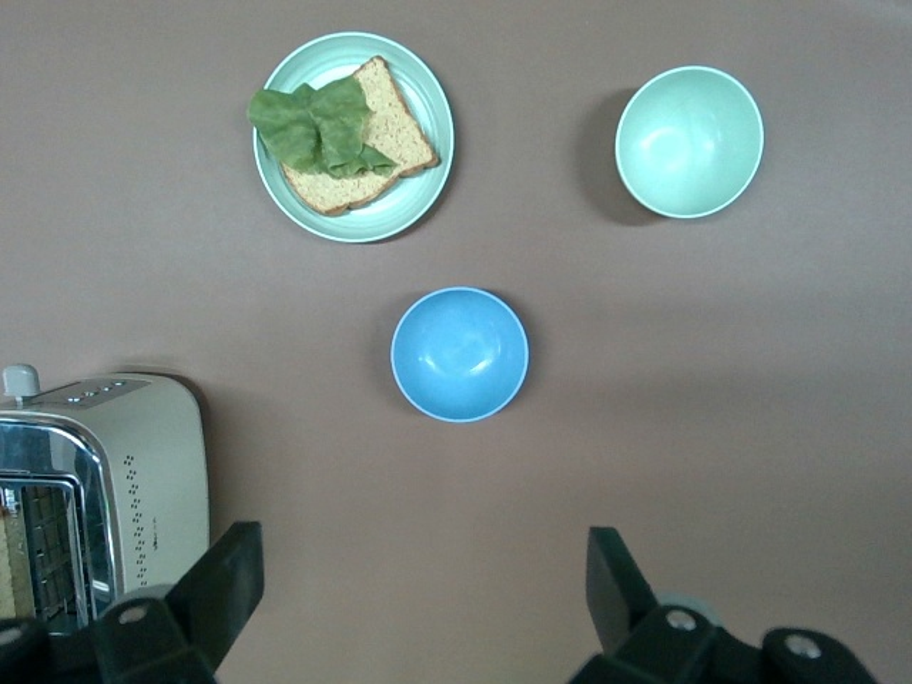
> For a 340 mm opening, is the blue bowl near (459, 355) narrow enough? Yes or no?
yes
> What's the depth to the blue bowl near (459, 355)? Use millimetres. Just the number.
584
